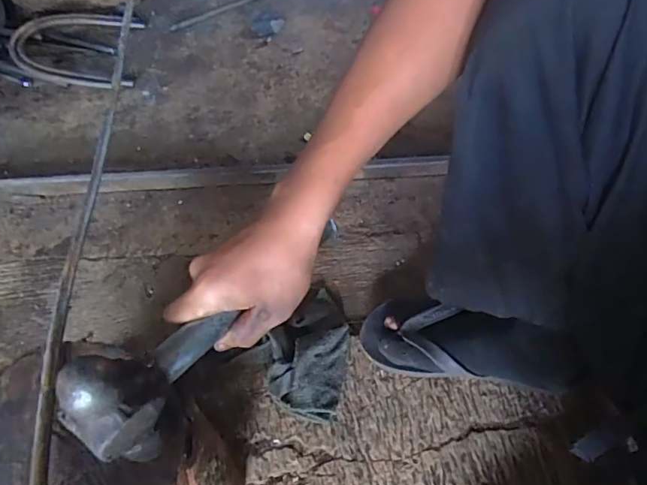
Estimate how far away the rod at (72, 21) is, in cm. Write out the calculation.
Edge pixels: (8, 54), (117, 54)
Physical size: about 22.6 cm
Size in pixels = 117 - 8 = 109 px
Focal length: about 460 px
Distance from the camera = focal length * physical size / size in pixels = 460 * 22.6 / 109 = 95.4 cm
